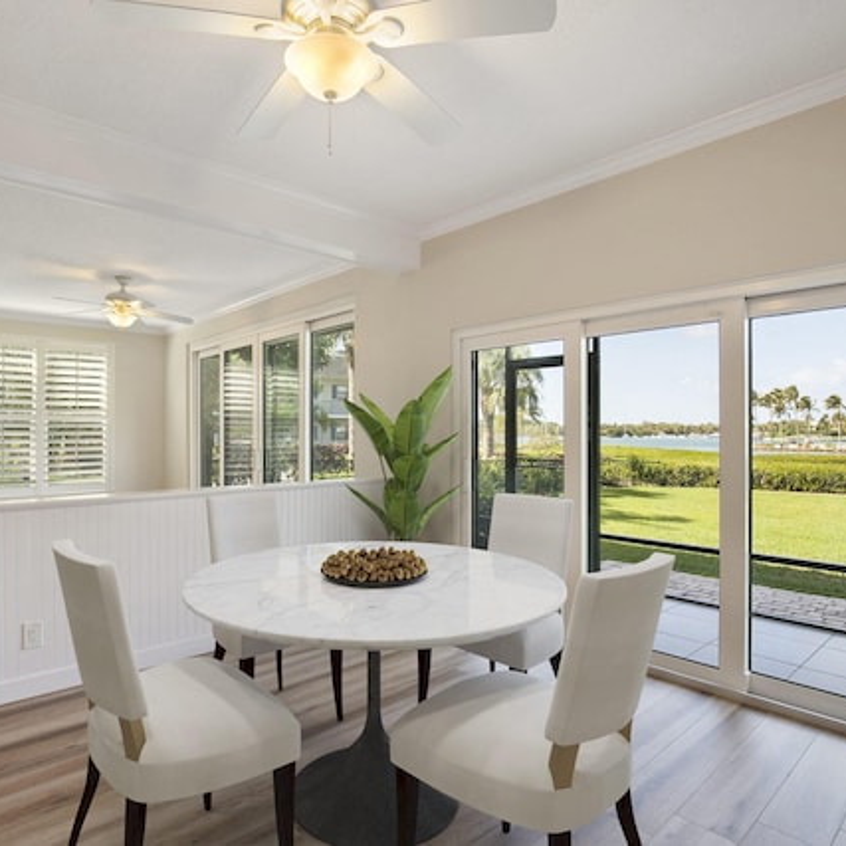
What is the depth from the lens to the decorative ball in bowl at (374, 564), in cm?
201.2
